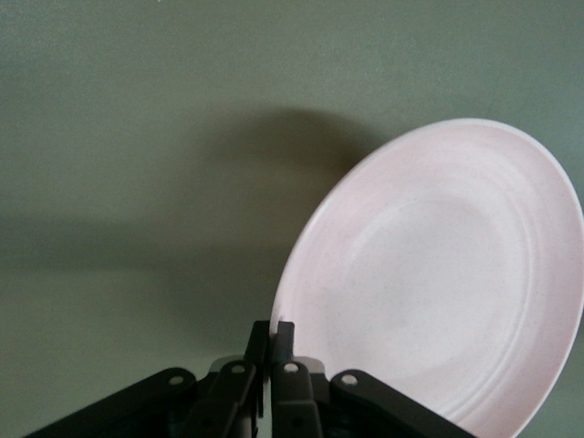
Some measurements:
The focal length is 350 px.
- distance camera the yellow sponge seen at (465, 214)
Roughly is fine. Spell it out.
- Not found.
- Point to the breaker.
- Breaker not visible.
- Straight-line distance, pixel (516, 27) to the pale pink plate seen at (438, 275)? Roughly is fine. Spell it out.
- Nineteen centimetres.
